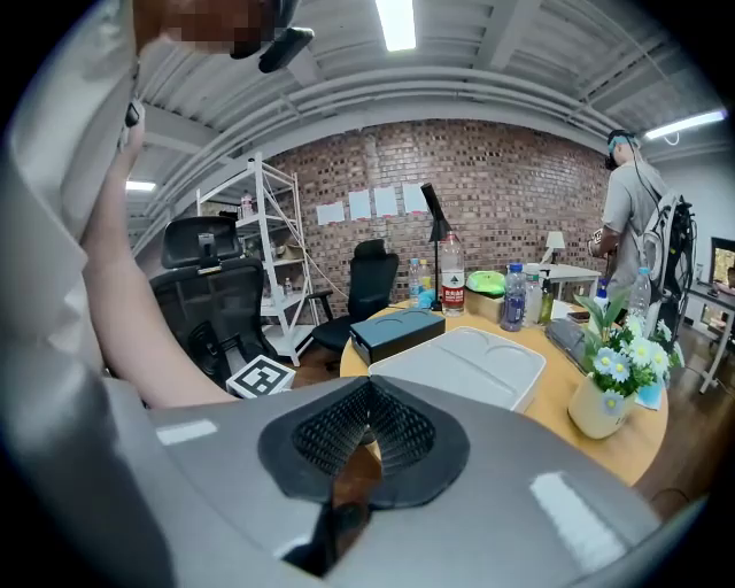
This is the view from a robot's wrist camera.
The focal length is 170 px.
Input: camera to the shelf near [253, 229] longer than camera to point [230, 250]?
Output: yes
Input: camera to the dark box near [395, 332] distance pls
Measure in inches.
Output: Looks like 17.2 in.
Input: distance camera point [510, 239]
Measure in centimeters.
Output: About 149.2 cm.
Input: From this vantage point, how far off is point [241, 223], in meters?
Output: That's 1.298 m.
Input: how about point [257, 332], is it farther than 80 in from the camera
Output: no
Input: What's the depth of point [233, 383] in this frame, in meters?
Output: Depth: 0.172 m.
